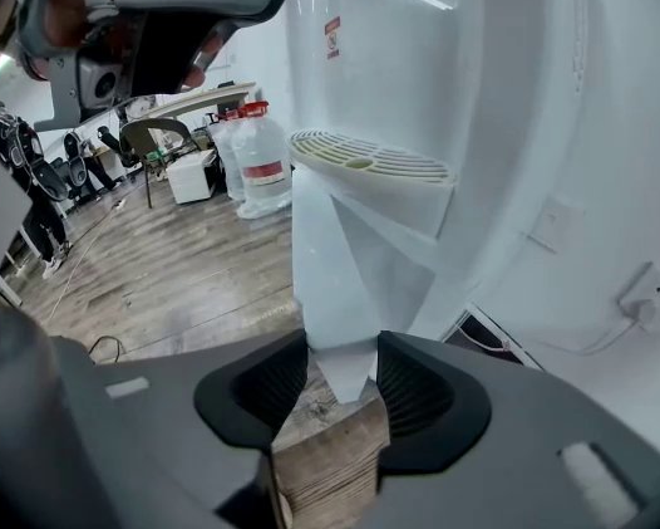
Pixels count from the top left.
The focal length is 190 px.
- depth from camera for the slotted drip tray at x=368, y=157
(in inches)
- 4.7 in
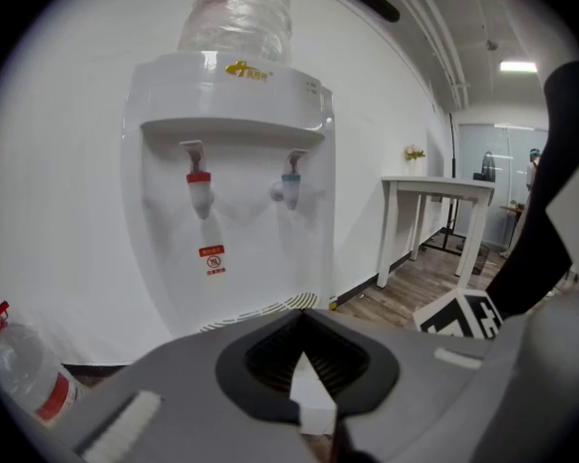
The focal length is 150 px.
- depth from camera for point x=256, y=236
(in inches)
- 9.0 in
